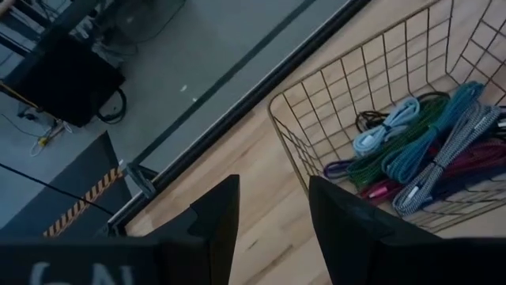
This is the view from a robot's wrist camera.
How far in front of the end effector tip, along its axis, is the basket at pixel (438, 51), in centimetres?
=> Approximately 33.5 centimetres
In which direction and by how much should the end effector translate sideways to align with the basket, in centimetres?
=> 28.1 centimetres to the right
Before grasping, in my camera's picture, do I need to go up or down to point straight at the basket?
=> Up
